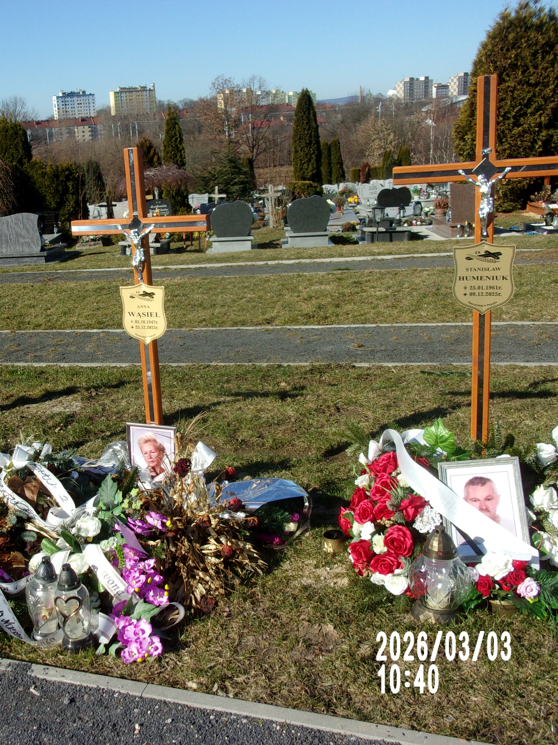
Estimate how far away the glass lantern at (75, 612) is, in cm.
261.1
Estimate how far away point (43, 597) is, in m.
2.611
